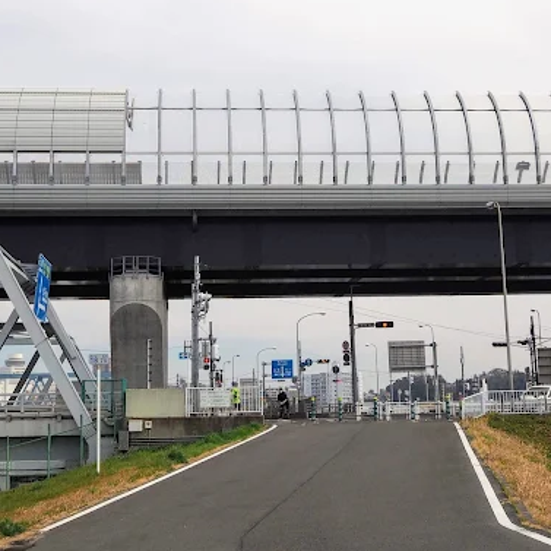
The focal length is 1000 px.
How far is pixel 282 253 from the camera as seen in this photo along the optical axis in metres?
47.6

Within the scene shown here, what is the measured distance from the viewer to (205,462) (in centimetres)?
2747

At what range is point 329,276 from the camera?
5397cm

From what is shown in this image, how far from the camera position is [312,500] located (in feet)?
57.9

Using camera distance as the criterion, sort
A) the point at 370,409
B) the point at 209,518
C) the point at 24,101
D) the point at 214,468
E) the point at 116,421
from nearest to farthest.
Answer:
the point at 209,518
the point at 214,468
the point at 116,421
the point at 24,101
the point at 370,409

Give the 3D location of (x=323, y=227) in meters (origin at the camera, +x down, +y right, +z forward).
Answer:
(-2.29, 2.28, 47.54)

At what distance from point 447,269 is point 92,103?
19414mm

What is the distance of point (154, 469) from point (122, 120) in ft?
82.7

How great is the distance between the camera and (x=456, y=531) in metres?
13.1

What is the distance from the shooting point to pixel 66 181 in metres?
45.5

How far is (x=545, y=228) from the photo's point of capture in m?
48.8

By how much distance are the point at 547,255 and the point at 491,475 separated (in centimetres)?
2932

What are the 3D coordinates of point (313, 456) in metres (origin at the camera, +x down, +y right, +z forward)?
(5.00, 1.06, 28.28)

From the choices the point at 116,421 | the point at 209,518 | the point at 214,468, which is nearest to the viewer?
the point at 209,518

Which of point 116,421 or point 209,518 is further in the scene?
point 116,421

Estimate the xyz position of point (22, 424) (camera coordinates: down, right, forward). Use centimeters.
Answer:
(490, -836, 3374)

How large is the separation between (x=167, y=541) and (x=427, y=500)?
17.7 ft

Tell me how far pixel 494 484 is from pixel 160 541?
8304 mm

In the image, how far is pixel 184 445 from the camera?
36126mm

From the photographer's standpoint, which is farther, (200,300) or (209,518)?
(200,300)

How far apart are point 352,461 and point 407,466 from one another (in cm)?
252

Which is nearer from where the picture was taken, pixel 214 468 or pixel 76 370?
pixel 214 468

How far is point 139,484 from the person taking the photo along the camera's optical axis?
2215 centimetres
